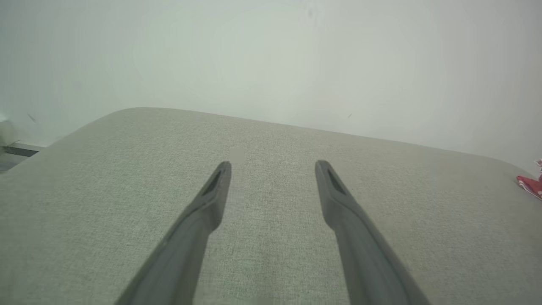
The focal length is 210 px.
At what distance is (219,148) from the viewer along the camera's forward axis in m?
0.332

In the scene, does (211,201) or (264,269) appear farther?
(264,269)

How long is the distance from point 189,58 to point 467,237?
69.6 cm

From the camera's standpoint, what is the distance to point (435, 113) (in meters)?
0.640

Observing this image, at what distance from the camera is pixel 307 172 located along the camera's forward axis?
1.015 feet

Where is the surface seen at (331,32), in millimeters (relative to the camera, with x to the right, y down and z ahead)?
(159, -344, 538)

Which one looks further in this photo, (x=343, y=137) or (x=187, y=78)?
(x=187, y=78)

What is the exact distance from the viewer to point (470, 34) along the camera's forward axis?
0.528 metres

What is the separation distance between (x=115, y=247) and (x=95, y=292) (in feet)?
0.127

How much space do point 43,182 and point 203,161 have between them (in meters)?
0.194

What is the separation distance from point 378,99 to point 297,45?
29.5cm

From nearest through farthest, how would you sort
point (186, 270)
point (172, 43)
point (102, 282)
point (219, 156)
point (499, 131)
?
1. point (186, 270)
2. point (102, 282)
3. point (219, 156)
4. point (172, 43)
5. point (499, 131)

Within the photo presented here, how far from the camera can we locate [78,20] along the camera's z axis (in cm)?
51.6

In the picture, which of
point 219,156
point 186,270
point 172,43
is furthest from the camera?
point 172,43

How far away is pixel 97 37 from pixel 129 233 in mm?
636

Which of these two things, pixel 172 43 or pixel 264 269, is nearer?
pixel 264 269

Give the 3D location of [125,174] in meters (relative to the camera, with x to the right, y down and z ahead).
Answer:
(-0.189, 0.017, 0.259)

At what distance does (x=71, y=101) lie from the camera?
62.5 cm

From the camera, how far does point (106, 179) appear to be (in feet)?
0.817

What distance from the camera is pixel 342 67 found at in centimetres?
58.0

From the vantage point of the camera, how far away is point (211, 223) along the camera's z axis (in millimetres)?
83

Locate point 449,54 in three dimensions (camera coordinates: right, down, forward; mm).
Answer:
(504, -306, 556)

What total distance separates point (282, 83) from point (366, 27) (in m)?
0.264
